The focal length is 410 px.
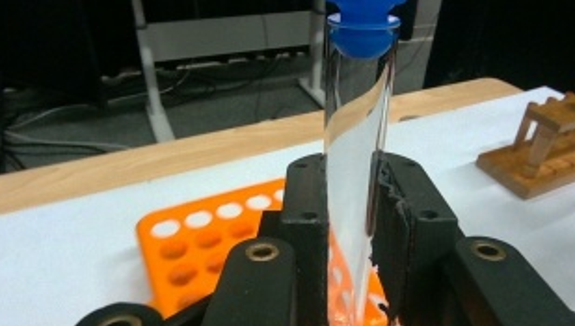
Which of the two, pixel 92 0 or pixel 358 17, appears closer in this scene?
pixel 358 17

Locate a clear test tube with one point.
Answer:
[356,166]

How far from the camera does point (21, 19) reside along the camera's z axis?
155.0 cm

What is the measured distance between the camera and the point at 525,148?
1.416 ft

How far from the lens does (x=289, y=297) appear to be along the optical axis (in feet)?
0.20

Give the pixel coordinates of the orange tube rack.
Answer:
[198, 250]

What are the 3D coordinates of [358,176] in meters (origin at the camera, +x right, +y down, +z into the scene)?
(0.014, 0.003, 0.079)

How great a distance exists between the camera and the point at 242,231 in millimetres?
281

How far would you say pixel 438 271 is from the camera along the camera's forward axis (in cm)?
7.5

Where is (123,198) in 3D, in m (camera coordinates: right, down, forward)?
(-0.148, 0.032, 0.376)

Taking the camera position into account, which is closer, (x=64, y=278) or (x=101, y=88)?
(x=64, y=278)

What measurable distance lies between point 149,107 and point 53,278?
158.3 centimetres

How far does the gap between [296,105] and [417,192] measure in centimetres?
187.0

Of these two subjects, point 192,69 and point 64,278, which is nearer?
point 64,278

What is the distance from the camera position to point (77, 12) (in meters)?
1.41

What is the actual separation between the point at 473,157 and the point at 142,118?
160.2 centimetres

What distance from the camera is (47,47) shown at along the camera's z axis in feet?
5.14

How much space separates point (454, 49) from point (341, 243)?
161.4cm

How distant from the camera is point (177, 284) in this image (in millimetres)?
239
